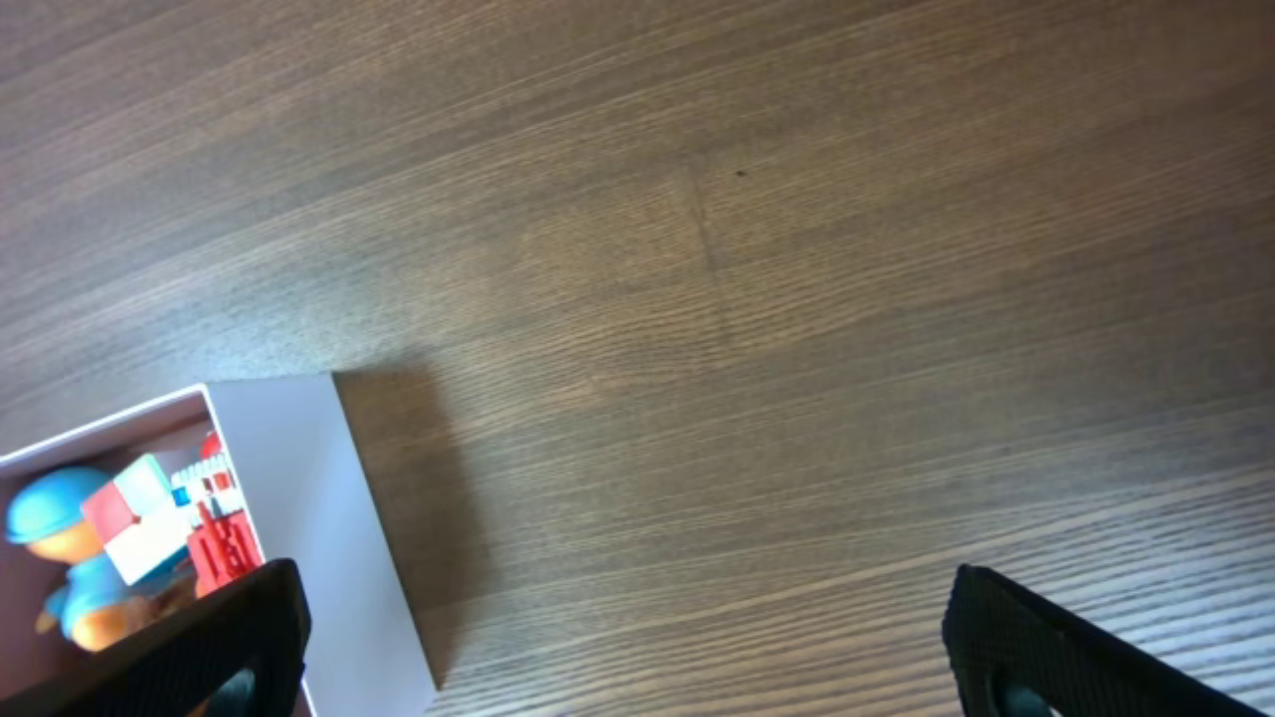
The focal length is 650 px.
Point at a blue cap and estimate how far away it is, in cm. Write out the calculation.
Pixel: (46, 514)
Edge pixels: (43, 476), (68, 526)
Apparent size = sqrt((68 - 43)**2 + (526 - 476)**2) = 56 px
True size ~ 3.0 cm
Depth = focal length * true size / apparent size = 650 * 3.0 / 56 = 34.8 cm
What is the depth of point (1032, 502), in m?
0.311
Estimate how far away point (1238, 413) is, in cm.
29.8
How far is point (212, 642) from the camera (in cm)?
7.4
